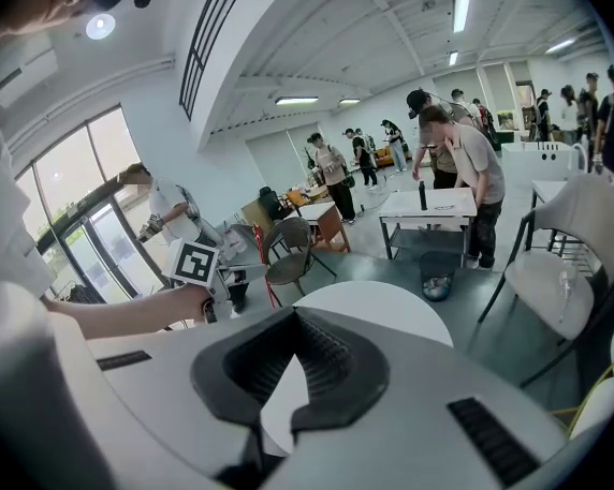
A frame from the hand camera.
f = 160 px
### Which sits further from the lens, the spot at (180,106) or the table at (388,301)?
the spot at (180,106)

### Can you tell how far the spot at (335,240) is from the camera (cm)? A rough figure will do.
256 cm

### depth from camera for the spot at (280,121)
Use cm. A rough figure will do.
432 cm

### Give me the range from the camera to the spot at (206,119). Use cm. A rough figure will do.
189 cm

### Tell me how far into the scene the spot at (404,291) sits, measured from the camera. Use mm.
442 mm

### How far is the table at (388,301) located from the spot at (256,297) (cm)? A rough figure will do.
189 cm

